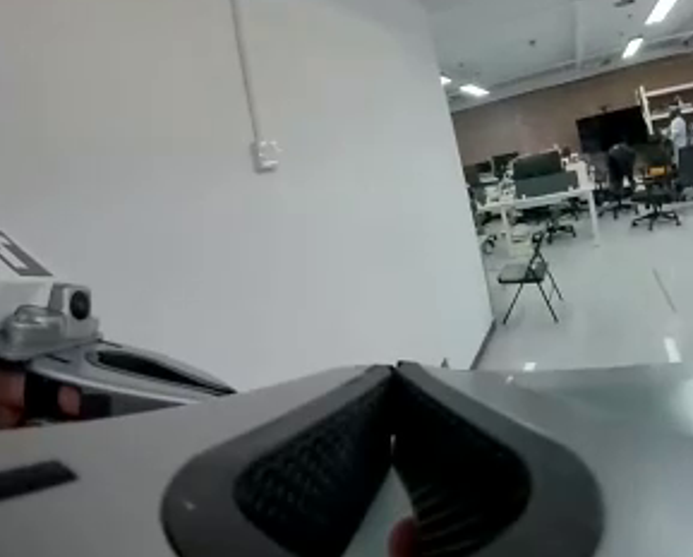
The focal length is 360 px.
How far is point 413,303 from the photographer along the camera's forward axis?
1834 mm

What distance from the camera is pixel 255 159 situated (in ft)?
3.511

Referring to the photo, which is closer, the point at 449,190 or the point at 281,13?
the point at 281,13

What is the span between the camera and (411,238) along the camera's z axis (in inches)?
73.01

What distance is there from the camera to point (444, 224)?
7.347 ft

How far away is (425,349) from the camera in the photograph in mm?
1897

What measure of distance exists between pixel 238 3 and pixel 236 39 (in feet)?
0.477

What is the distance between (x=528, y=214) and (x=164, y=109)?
5.269 metres

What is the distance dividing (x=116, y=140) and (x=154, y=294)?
14.27 inches

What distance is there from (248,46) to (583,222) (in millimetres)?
5567

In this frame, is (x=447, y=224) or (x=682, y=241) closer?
(x=447, y=224)

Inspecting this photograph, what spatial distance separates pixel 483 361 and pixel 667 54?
497.9cm

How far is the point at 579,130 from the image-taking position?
4.048m

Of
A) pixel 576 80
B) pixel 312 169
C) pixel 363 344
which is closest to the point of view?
pixel 312 169

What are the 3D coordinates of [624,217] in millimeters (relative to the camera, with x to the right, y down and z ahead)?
(4202, -736, 4469)

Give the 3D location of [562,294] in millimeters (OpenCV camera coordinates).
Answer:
(2004, 227, 3081)

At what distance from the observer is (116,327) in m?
0.763

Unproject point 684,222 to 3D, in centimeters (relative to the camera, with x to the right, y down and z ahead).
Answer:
(436.2, -48.4, 346.6)

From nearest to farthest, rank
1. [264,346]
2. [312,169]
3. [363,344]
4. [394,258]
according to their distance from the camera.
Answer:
[264,346] < [312,169] < [363,344] < [394,258]

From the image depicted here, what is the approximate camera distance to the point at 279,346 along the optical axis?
1136 mm

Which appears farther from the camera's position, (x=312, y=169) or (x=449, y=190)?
(x=449, y=190)

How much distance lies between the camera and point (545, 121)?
413.5 centimetres

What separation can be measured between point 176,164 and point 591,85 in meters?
5.247
